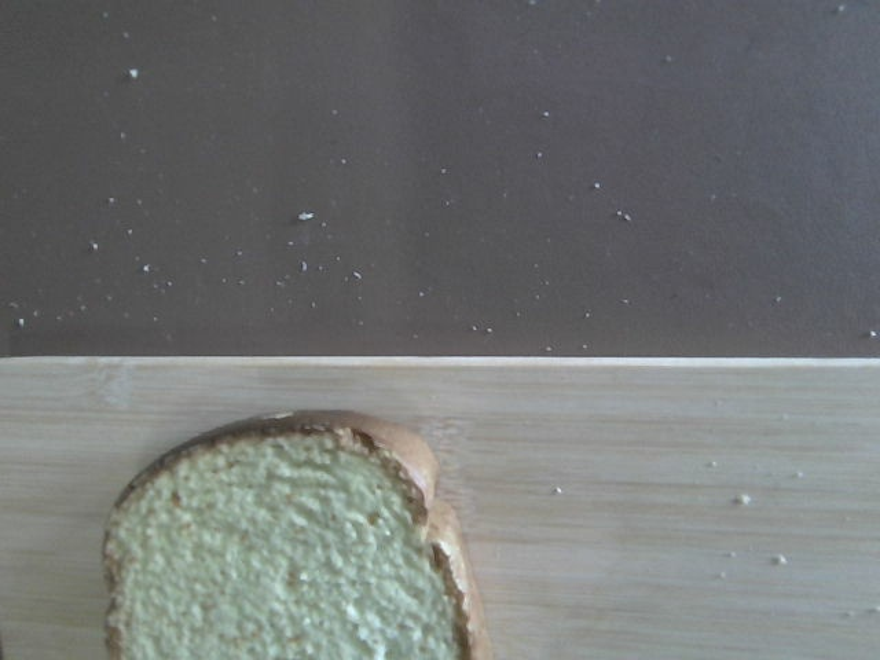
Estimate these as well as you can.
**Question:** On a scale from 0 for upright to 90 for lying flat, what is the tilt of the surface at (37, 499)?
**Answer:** Approx. 88 deg.

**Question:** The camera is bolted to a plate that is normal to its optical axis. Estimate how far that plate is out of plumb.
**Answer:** Approx. 81 deg.

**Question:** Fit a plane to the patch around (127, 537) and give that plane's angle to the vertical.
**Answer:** Approx. 86 deg.

